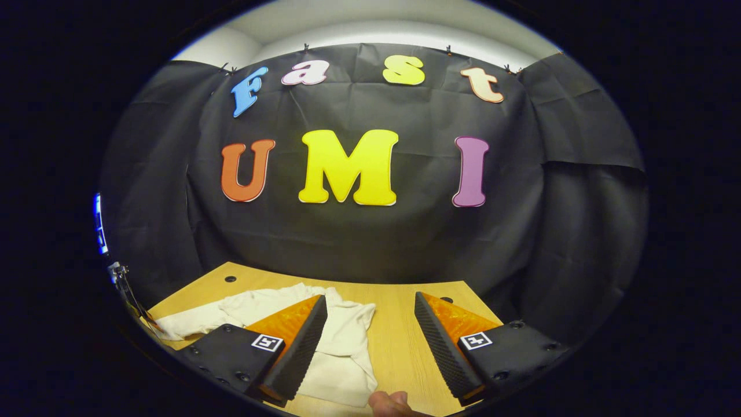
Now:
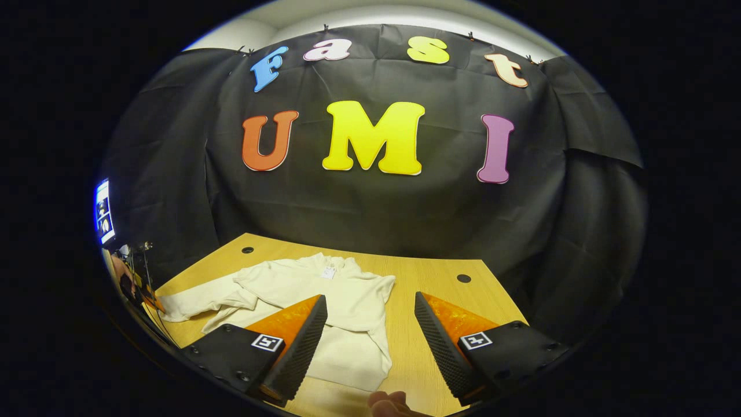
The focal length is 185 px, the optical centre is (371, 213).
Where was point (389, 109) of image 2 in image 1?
[363, 138]
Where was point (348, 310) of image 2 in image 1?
[331, 337]
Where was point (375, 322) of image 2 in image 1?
[358, 347]
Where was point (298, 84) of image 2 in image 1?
[275, 110]
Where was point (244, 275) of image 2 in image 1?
[228, 303]
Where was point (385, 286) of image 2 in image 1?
[365, 314]
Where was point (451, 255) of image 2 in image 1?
[431, 280]
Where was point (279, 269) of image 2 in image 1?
[261, 298]
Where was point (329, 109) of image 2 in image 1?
[304, 139]
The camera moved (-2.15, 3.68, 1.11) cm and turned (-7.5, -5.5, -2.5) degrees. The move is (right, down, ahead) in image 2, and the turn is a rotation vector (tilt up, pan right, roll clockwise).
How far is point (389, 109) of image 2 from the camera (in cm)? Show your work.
In image 1: (363, 138)
Lens distortion: too large to triangulate
Estimated depth ≈ 57.5 cm
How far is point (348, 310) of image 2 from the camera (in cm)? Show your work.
In image 1: (331, 337)
Lens distortion: too large to triangulate
Estimated depth ≈ 37.8 cm
